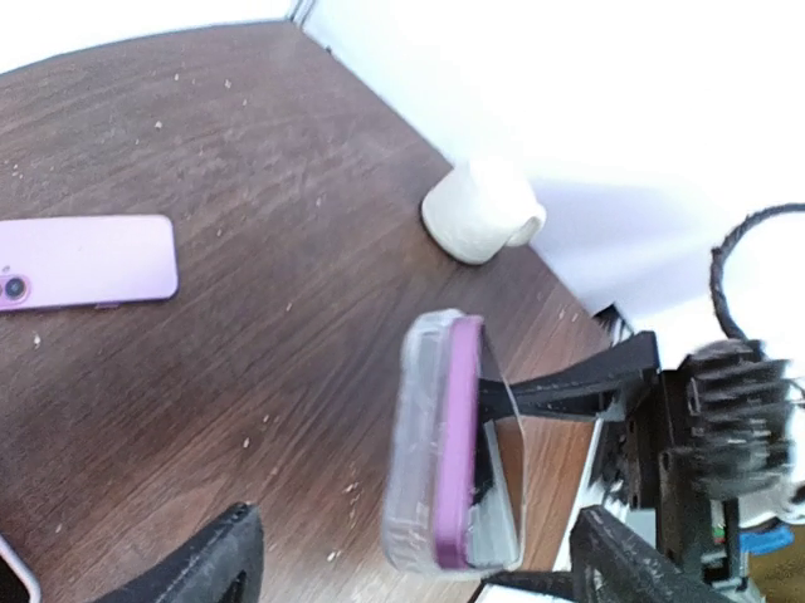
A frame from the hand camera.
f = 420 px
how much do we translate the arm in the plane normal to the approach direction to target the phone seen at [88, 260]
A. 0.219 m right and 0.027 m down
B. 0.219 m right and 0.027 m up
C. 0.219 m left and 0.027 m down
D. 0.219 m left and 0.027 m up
D
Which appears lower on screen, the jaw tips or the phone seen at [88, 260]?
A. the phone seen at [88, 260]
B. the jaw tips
B
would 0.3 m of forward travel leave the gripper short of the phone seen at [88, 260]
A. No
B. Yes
A
